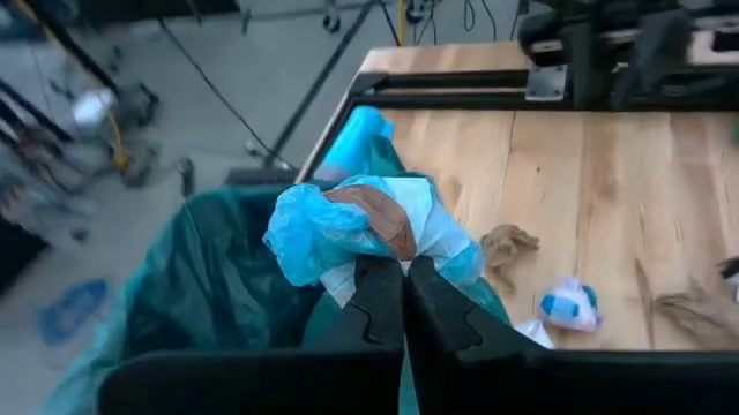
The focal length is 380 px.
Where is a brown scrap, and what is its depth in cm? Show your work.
Pixel: (386, 212)
Edges: (346, 187), (416, 246)
Span in pixels = √((416 − 346)² + (246 − 187)²) = 92 px
True span ≈ 2.7 cm
Depth = focal length × true span ÷ span in pixels = 380 × 2.7 ÷ 92 = 11.2 cm
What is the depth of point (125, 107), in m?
2.512
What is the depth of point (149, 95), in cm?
255.6
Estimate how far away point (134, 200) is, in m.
2.079
